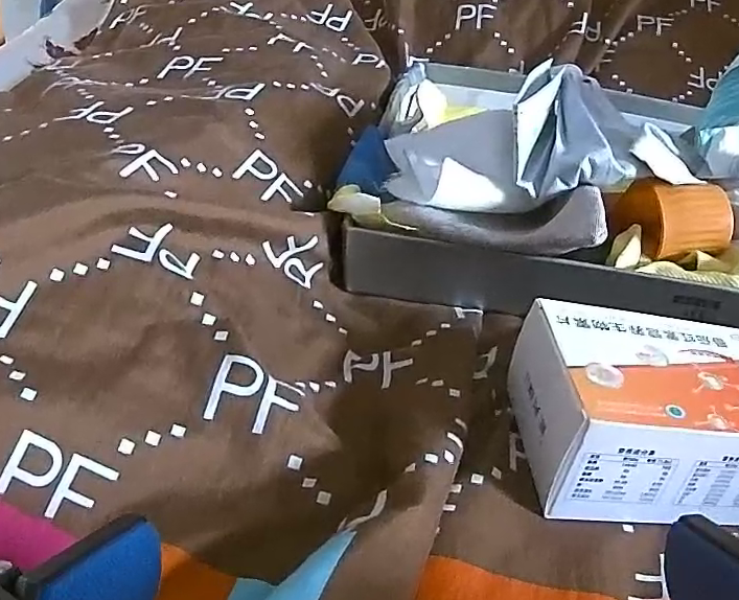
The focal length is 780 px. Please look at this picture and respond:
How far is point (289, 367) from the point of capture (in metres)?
0.295

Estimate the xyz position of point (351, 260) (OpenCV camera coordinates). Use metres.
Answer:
(-0.008, -0.019, 0.372)

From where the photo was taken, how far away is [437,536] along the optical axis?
23.6 cm

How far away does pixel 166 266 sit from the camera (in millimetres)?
290

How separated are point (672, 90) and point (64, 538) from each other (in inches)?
22.35

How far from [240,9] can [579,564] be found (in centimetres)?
45.8

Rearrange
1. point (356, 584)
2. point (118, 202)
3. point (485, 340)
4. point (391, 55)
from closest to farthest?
point (356, 584), point (118, 202), point (485, 340), point (391, 55)

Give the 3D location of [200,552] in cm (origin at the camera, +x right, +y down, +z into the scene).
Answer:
(-5.2, 7.6, 22.6)

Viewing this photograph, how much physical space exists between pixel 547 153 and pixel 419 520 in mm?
217

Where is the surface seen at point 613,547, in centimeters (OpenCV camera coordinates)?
(8.5, 8.6, 25.5)

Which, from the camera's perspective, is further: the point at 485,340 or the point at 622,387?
the point at 485,340

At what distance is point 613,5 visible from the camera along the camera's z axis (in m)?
0.622

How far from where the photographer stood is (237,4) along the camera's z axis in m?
0.546

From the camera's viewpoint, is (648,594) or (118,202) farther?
(118,202)

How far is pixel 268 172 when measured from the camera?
380 millimetres

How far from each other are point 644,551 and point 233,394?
0.508 ft

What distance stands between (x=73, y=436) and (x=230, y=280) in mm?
107

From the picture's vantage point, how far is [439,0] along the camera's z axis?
634 millimetres

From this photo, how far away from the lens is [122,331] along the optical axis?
10.48 inches

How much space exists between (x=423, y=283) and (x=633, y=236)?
10.6cm

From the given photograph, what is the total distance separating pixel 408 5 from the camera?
24.76 inches

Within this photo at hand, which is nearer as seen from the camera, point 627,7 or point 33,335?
point 33,335

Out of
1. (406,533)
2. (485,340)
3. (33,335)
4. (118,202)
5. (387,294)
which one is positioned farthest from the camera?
(387,294)
